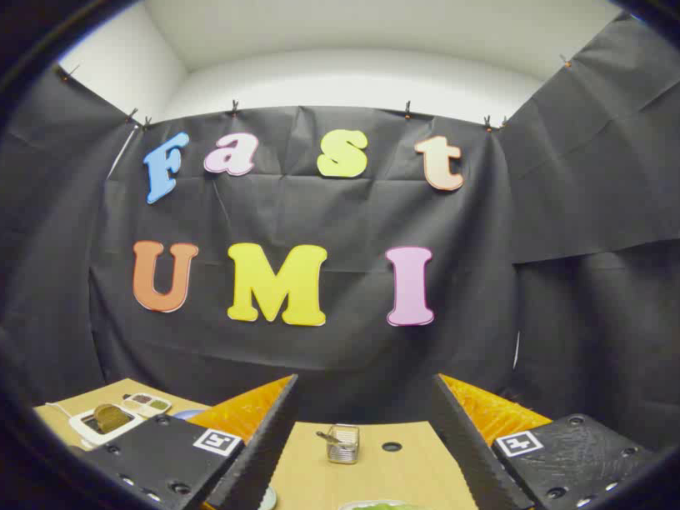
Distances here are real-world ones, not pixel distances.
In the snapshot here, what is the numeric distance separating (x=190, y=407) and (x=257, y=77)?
1.75 metres

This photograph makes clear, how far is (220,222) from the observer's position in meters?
0.95

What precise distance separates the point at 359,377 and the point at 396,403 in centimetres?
19.7

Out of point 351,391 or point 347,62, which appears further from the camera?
point 347,62

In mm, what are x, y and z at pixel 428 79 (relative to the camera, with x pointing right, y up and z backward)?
(416, 1044, -1033)

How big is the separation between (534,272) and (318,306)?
765mm

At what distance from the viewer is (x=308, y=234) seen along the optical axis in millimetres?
942

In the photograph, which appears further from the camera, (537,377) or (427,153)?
(427,153)

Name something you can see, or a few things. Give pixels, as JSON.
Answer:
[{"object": "white toaster", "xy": [87, 432]}, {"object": "small wire-mesh metal basket", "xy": [342, 443]}]

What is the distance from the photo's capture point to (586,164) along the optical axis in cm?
47.7

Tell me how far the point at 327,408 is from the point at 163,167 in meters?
1.34

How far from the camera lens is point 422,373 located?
0.86 metres

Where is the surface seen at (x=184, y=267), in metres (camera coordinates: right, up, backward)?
(-0.612, -0.051, -0.921)

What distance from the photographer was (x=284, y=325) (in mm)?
895

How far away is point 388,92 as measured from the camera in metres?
1.02

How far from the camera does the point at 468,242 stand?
0.89 meters

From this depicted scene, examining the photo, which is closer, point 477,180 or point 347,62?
point 477,180

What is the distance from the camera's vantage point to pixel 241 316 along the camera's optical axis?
35.46 inches
